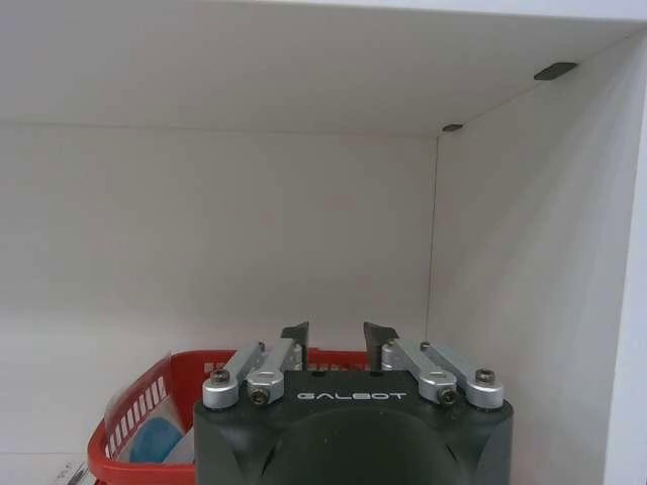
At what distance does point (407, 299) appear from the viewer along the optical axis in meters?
0.398

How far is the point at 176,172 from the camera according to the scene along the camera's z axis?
0.382m

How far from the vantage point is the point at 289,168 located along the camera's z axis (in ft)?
1.265

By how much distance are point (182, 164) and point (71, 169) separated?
0.107 meters

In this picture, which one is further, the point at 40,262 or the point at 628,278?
the point at 40,262

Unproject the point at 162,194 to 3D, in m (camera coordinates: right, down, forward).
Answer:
(-0.152, -0.049, 0.383)

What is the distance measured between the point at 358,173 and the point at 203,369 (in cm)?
23.8

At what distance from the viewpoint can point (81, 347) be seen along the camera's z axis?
39.2 cm

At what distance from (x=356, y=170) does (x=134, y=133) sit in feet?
0.709

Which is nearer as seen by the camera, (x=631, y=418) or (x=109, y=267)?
(x=631, y=418)

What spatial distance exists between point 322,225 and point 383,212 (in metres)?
0.061

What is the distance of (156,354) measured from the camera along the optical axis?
1.296 ft

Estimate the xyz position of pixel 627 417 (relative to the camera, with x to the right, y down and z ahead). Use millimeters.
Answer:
(125, 70, 159)

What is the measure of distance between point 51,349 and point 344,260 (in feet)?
1.001

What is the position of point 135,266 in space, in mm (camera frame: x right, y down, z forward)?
(-179, 21, 387)

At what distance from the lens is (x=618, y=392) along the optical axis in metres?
0.159

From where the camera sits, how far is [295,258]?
0.392 metres

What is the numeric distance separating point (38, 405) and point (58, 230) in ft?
0.586

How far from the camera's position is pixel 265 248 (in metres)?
0.391

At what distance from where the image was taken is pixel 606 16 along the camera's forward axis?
145mm
